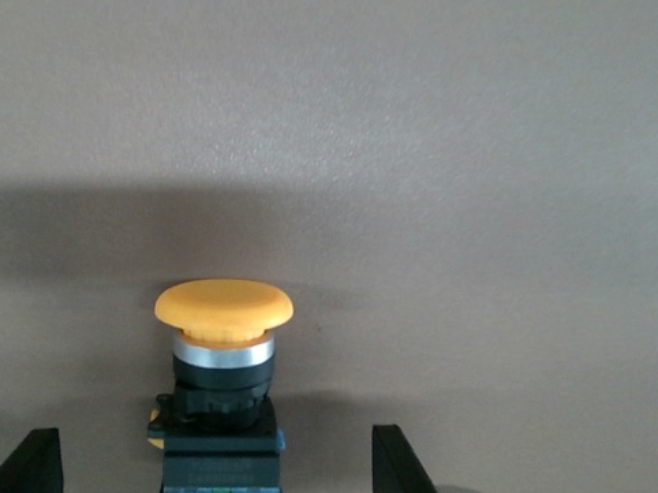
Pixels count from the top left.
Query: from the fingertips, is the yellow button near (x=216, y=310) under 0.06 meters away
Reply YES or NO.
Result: YES
